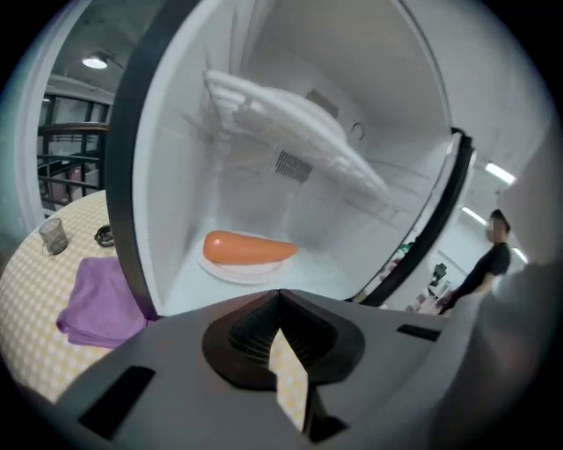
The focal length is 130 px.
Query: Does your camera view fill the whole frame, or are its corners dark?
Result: The corners of the image are dark, with a rounded fisheye-style border.
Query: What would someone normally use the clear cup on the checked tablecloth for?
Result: Drinking
Query: Tell me the distance from the viewpoint to the plate at (238, 271). [metres] Answer in a sentence.
Result: Seen from the camera, the plate at (238, 271) lies at a depth of 0.191 m.
Query: Report the depth value at the long orange food at (248, 248). [metres] Answer in a sentence.
Result: The distance from the camera to the long orange food at (248, 248) is 0.203 m.
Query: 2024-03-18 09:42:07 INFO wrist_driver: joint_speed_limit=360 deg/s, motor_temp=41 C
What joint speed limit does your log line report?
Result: 360 deg/s
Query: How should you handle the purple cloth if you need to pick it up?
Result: Pinch a fold and lift gently.
Query: What distance separates the plate at (238, 271) from the point at (244, 172), in metres? Answer in a sentence.
Result: The estimated distance from the point at (244, 172) to the plate at (238, 271) is 0.179 m.
